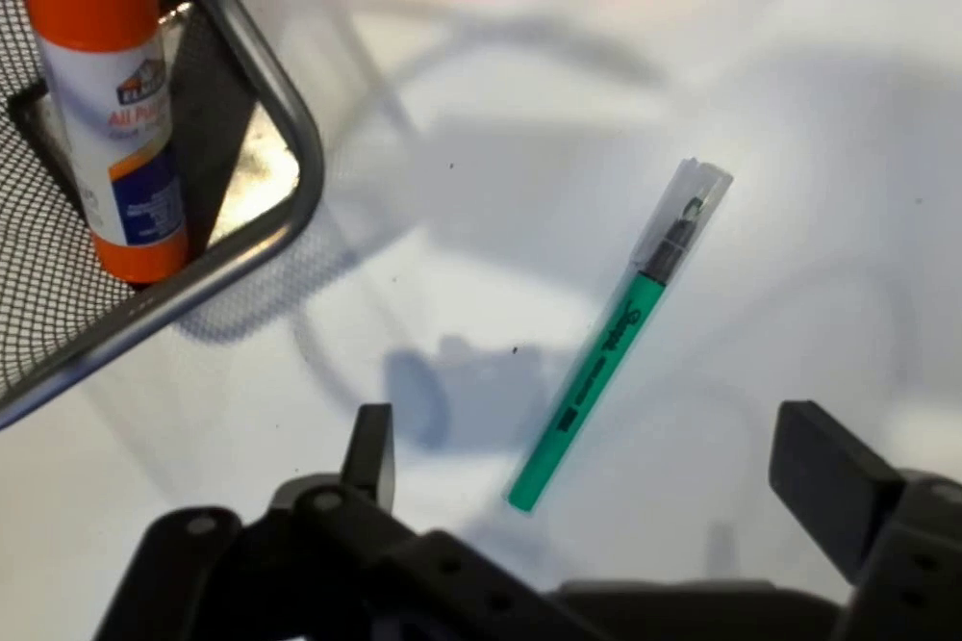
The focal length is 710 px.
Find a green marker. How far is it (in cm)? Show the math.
Location: (699, 184)
Edge pixels: (509, 501), (711, 165)
Apparent size = √((711 − 509)² + (501 − 165)²) = 392 px
Real size ≈ 13.7 cm
Distance = focal length × real size / apparent size = 710 × 13.7 / 392 = 24.8 cm
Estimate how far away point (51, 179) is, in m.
0.223
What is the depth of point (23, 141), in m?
0.220
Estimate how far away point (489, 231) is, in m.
0.240
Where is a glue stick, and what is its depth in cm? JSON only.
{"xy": [101, 46], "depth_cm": 15.3}
